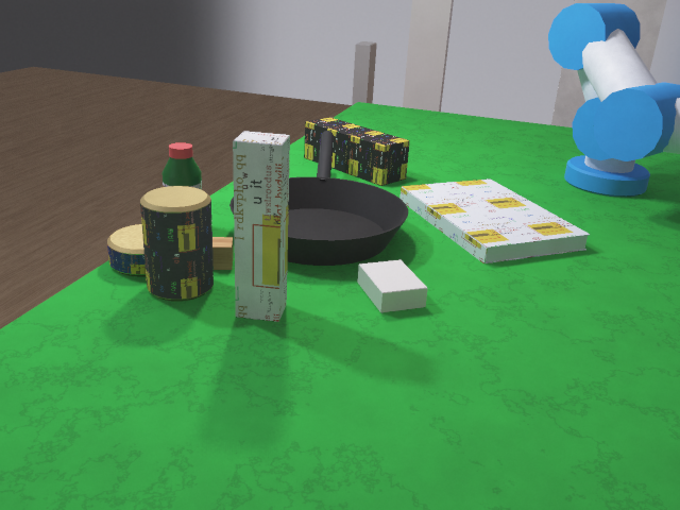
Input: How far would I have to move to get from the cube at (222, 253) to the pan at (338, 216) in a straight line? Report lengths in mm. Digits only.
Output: 233
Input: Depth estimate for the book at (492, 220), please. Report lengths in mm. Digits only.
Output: 931
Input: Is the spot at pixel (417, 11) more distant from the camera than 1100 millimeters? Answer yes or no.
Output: yes
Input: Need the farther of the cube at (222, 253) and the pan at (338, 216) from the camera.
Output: pan
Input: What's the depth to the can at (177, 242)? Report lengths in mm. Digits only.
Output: 689
